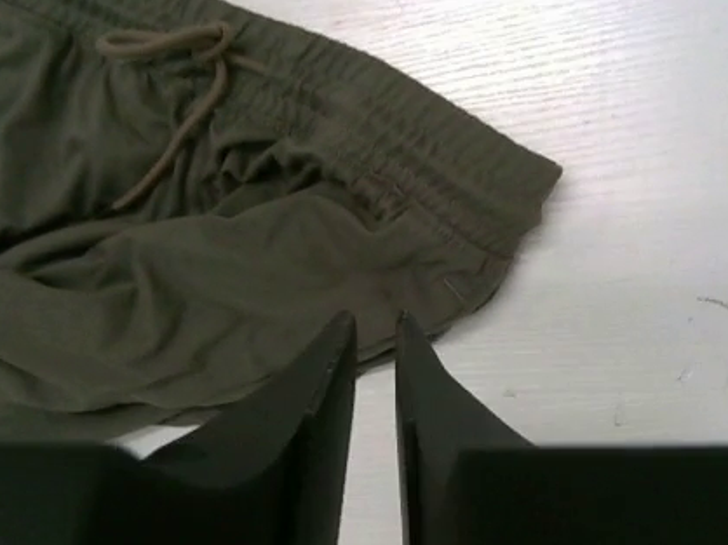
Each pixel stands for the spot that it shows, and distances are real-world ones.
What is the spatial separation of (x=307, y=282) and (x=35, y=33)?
20.6 cm

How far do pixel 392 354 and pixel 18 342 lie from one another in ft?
0.598

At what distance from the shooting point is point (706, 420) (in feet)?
0.986

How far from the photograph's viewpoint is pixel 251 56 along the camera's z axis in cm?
33.9

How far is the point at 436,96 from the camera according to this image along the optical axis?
0.298 m

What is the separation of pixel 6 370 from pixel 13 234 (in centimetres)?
7.0

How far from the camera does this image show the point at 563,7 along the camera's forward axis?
12.19 inches

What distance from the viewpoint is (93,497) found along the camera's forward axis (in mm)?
41

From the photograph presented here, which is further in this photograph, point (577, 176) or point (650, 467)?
point (577, 176)

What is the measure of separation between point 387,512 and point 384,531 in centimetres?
1.0

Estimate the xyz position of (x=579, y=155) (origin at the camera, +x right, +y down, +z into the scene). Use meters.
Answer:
(0.100, -0.054, 0.311)

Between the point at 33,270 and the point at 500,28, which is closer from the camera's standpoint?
the point at 500,28

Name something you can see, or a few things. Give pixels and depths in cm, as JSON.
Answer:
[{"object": "shorts", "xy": [159, 244], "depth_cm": 32.7}]

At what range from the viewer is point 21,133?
36.7 centimetres

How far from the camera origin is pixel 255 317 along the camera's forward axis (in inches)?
12.82

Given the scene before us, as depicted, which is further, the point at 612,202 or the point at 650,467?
the point at 612,202

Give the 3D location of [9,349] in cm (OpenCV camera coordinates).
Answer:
(-17.3, 3.7, 34.3)

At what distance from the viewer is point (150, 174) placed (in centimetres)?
35.2
